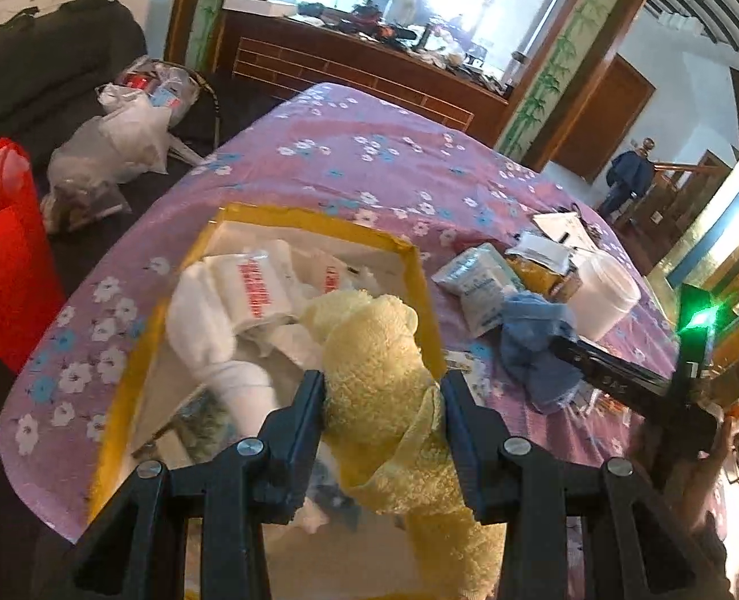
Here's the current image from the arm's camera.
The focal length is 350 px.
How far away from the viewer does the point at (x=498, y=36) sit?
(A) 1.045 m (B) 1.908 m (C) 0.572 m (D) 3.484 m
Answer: A
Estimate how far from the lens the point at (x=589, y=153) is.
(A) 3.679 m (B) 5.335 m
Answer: A
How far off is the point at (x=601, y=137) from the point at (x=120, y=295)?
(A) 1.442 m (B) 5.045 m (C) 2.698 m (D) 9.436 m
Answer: B
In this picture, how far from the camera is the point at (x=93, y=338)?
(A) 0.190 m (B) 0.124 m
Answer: A
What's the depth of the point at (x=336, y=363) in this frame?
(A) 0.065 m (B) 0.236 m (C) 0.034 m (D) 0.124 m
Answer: D
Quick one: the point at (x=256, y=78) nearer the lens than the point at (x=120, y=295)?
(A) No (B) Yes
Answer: A
